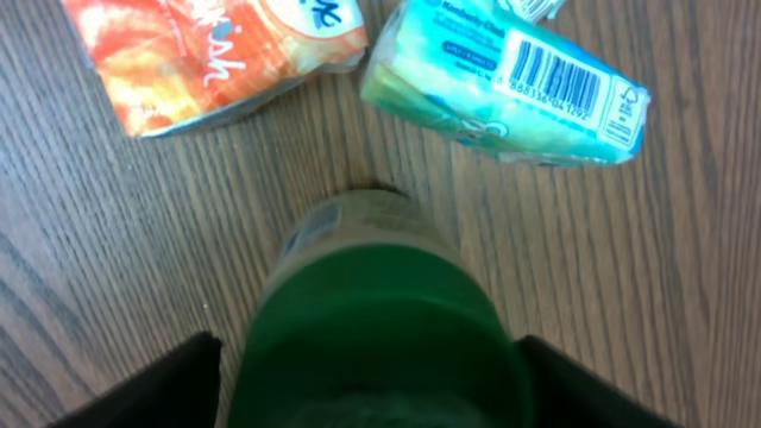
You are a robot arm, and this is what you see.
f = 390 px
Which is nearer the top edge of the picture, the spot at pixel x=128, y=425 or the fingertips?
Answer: the fingertips
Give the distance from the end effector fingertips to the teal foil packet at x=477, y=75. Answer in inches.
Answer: 2.9
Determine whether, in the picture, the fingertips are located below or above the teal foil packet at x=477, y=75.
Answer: below
